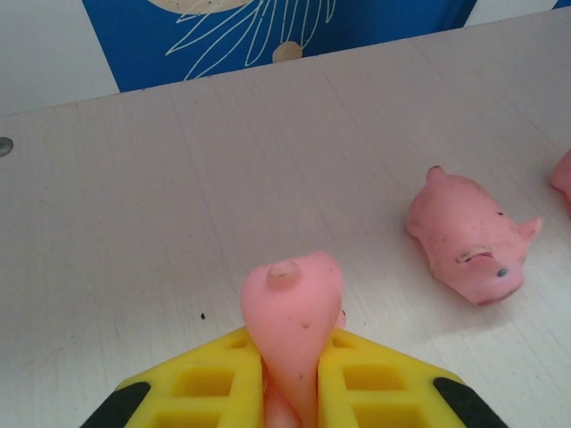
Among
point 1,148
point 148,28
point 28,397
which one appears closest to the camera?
point 28,397

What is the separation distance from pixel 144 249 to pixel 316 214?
0.066 meters

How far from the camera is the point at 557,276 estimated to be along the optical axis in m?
0.134

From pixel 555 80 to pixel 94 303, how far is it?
0.835 feet

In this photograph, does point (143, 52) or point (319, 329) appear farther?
point (143, 52)

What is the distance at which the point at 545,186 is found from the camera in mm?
157

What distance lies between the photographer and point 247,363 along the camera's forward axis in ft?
0.232

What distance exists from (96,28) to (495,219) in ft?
1.175

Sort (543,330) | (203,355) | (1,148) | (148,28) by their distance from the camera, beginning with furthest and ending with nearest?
(148,28)
(1,148)
(543,330)
(203,355)

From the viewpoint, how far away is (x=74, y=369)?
10.7 cm

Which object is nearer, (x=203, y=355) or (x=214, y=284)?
(x=203, y=355)

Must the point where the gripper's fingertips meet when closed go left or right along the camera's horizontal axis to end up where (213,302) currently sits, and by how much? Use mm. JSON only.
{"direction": "left", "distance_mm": 26}

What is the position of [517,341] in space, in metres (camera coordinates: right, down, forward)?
(0.080, 0.044, 0.120)

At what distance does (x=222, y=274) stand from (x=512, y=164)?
0.141 meters

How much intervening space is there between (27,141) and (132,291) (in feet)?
0.286

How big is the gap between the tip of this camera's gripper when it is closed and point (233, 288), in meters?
0.037

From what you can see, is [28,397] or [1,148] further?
[1,148]

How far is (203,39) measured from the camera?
355mm

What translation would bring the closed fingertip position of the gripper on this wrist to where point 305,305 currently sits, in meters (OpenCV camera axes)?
(0.003, -0.014, -0.014)

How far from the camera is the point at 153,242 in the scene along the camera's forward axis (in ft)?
0.427

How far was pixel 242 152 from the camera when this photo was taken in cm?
15.5

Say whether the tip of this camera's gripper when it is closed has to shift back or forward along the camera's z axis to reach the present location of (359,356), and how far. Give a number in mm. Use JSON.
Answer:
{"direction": "back", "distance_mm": 21}

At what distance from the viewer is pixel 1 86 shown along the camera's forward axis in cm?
33.7

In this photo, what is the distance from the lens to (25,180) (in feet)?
0.458

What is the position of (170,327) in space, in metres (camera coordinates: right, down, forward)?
(-0.038, 0.038, 0.115)

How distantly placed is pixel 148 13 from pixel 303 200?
28.3 cm

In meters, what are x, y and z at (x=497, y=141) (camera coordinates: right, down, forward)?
(0.103, -0.035, 0.169)
